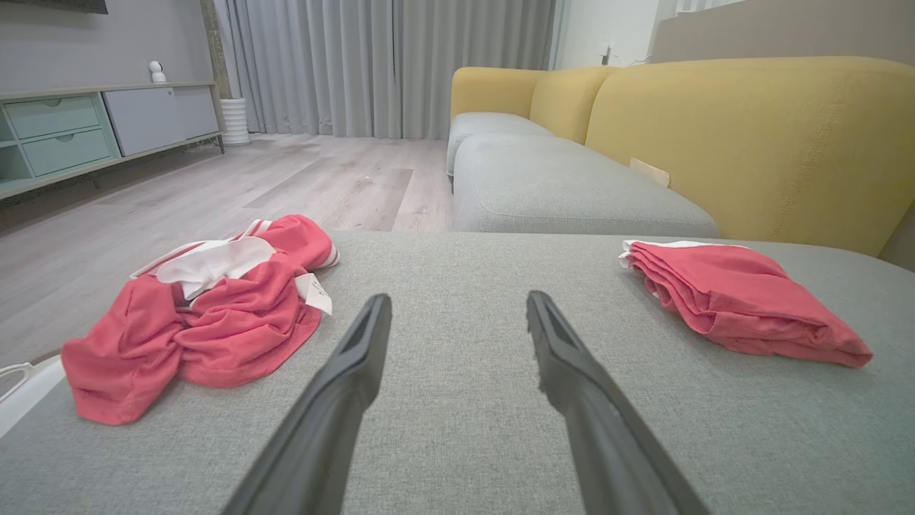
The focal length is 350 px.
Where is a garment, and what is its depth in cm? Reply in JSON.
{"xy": [735, 297], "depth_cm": 27.5}
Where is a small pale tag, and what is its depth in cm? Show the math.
Location: (309, 288)
Edge pixels: (300, 275), (327, 314)
Apparent size = sqrt((327 - 300)^2 + (314 - 275)^2) = 47 px
Actual size: about 4.3 cm
Depth = focal length * actual size / apparent size = 350 * 4.3 / 47 = 32.0 cm
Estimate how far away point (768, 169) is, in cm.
69.6
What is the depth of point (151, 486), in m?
0.190
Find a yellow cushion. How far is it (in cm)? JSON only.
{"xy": [776, 136], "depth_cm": 68.0}
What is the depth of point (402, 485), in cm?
19.9
